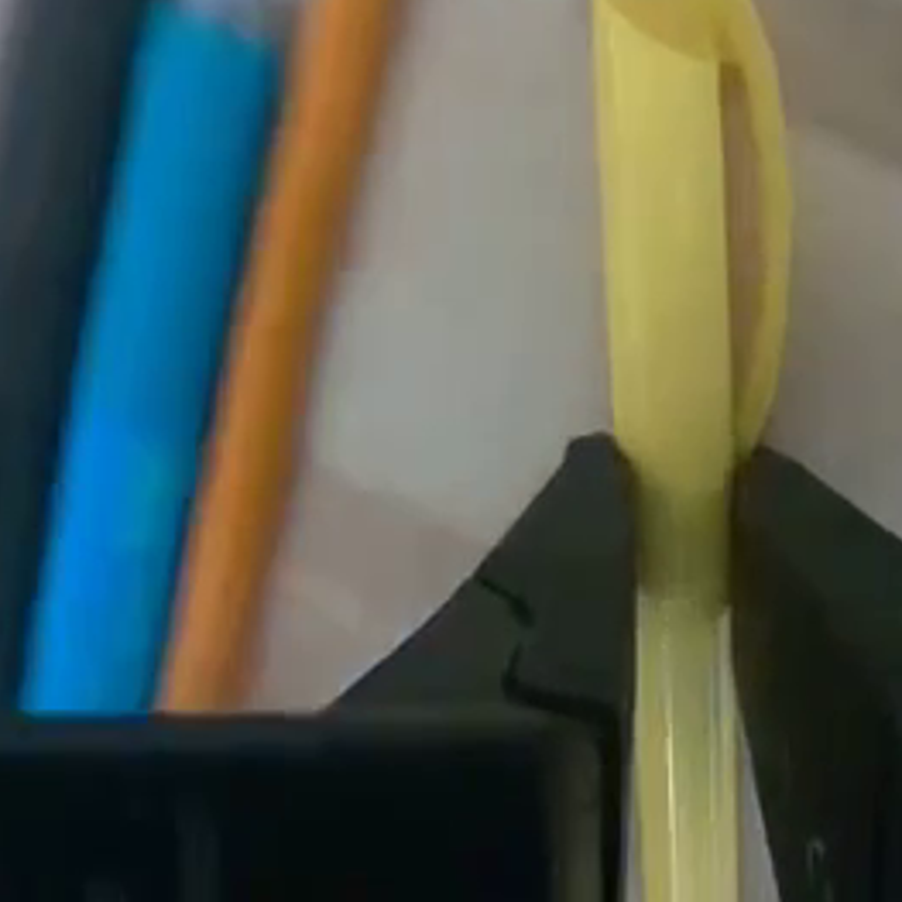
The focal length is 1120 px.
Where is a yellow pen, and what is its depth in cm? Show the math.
Pixel: (670, 183)
Opposite edges: (613, 401), (778, 392)
Size in the image = √((778 − 613)² + (401 − 392)²) = 165 px
Real size ≈ 1.5 cm
Depth = focal length × real size ÷ size in the image = 1120 × 1.5 ÷ 165 = 10.2 cm
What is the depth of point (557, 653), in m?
0.065
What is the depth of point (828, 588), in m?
0.073
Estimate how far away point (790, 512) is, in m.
0.087
